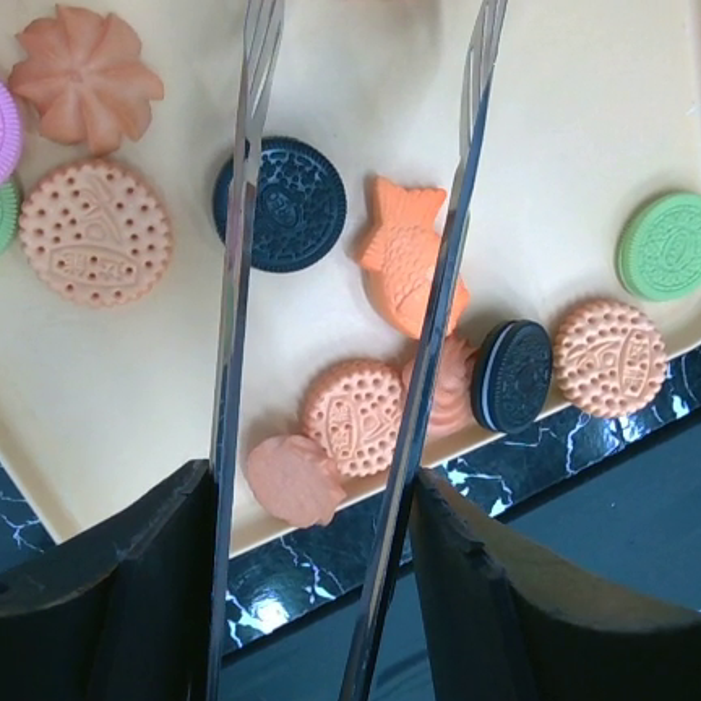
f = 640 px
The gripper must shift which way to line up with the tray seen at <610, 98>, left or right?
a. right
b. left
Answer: a
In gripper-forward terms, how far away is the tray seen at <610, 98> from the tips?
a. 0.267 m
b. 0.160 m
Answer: b
